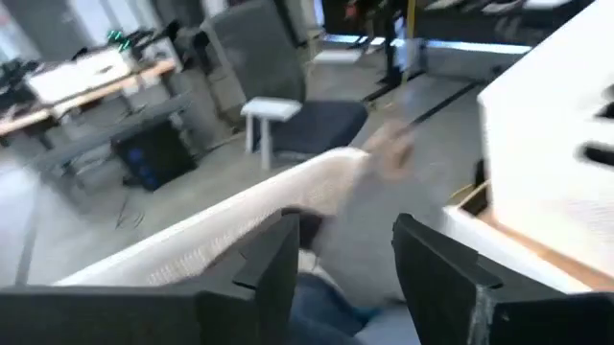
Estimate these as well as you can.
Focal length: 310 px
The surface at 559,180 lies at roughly 34.5 centimetres from the camera.
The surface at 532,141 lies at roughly 33.8 centimetres from the camera.
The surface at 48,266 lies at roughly 216.0 centimetres from the camera.
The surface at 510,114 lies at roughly 33.7 centimetres from the camera.
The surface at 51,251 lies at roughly 229.6 centimetres from the camera.
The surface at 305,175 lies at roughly 29.9 centimetres from the camera.
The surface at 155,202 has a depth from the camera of 249.0 centimetres.
